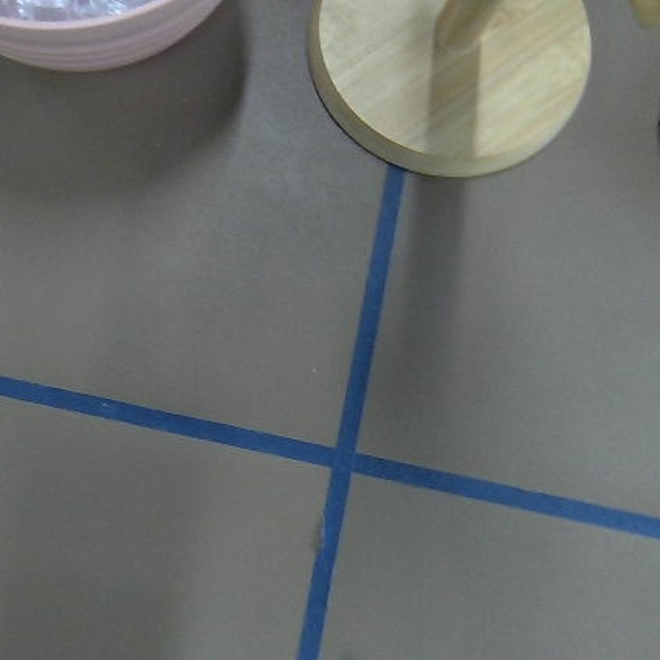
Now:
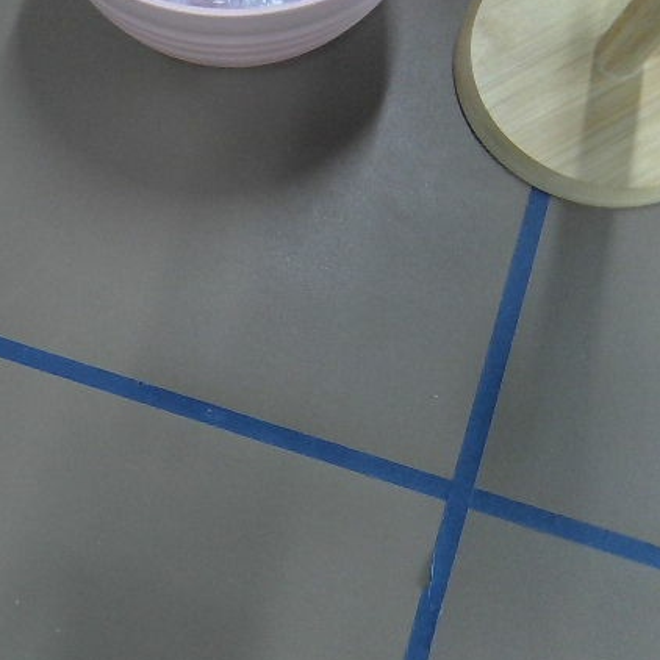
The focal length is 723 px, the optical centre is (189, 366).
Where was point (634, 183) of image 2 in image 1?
[480, 152]
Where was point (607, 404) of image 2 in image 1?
[470, 362]
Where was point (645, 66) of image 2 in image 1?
[482, 39]
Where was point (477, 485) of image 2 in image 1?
[358, 450]
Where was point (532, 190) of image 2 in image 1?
[388, 165]
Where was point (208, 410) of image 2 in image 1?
[103, 405]
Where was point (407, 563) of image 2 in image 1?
[299, 529]
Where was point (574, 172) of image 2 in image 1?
[424, 147]
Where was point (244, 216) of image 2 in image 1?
[121, 215]
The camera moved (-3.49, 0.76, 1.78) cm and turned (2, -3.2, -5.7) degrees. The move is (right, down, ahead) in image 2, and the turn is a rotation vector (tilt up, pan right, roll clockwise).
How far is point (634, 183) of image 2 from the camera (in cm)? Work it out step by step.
Same point in image 1: (480, 152)
Lens distortion: small
Without the rotation = (480, 152) rotated by (-2, 3.2, 5.7) degrees = (544, 206)
Parallax in x = 544 − 634 = -90 px
Pixels from centre = 544 − 189 = 355 px
Depth = (focal length × move right − pixels from centre × move ahead) / parallax = (723 × (-3.49) − 355 × 1.78) / (-90) = (-2523.27 − 631.9) / (-90) = -3155.17 / (-90) = 35.1 cm
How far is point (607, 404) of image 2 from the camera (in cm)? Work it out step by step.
Same point in image 1: (470, 362)
Lens distortion: small
Without the rotation = (470, 362) rotated by (-2, 3.2, 5.7) degrees = (516, 418)
Parallax in x = 516 − 607 = -91 px
Pixels from centre = 516 − 189 = 327 px
Depth = (focal length × move right − pixels from centre × move ahead) / parallax = (723 × (-3.49) − 327 × 1.78) / (-91) = (-2523.27 − 582.06) / (-91) = -3105.33 / (-91) = 34.1 cm
